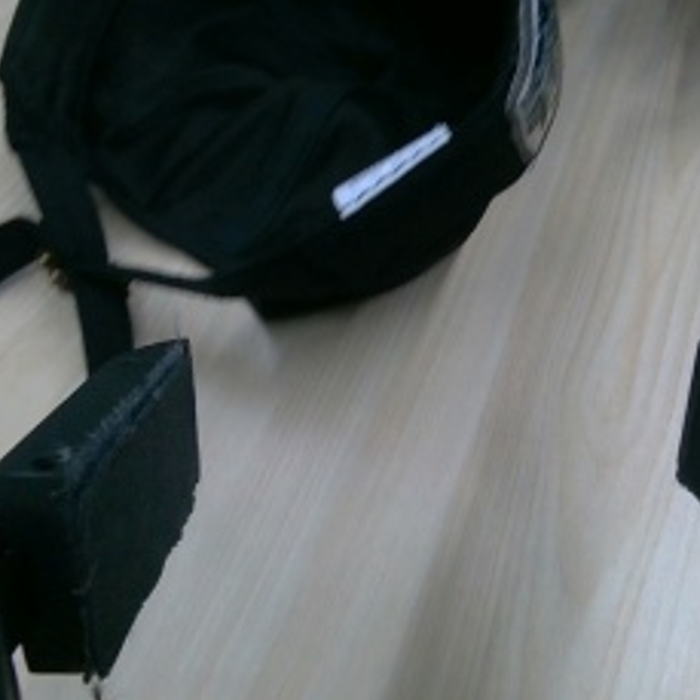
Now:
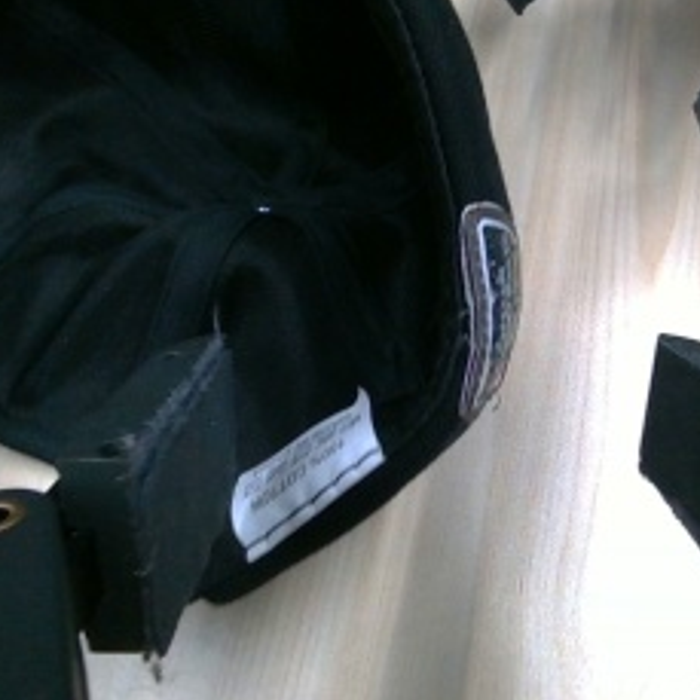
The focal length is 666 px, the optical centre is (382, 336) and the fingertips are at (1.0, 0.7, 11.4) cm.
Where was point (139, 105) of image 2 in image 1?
[276, 15]
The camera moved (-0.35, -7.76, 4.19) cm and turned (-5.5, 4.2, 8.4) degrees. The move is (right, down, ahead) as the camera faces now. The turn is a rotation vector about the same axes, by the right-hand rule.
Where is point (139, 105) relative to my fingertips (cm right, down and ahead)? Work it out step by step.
Match in image 1: (276, 15)
Lens distortion: small
Without the rotation = (276, 15) rotated by (5.5, -4.2, -8.4) degrees = (164, -50)
Disparity in y = -50 - 105 = -155 px
Pixels from centre = -50 - 336 = -386 px
Depth = (focal length * move down - pixels from centre * move ahead) / disparity = (666 * (-7.76) - (-386) * 4.19) / (-155) = (-5168.16 - (-1617.34)) / (-155) = -3550.82 / (-155) = 22.9 cm
Right of the camera = (x - centre x) * depth / focal length = (139 - 382) * 22.9 / 666 = -8.4 cm
Down from the camera = (y - centre y) * depth / focal length = (105 - 336) * 22.9 / 666 = -7.9 cm
From the fingertips = (right, down, depth) - fingertips = (-8.4, -7.9, 22.9) - (1.0, 0.7, 11.4) = (-9.4, -8.6, 11.5) cm
Between the fingers? no
